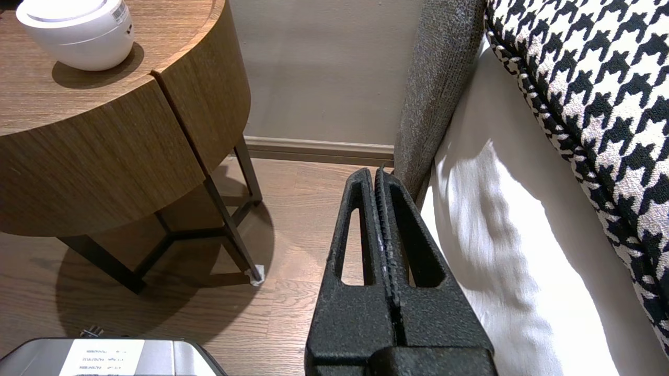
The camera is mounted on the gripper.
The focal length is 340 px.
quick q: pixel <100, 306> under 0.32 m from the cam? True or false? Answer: False.
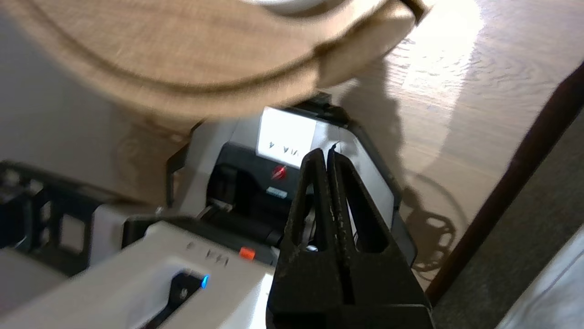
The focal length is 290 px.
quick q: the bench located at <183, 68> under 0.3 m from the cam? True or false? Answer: True.
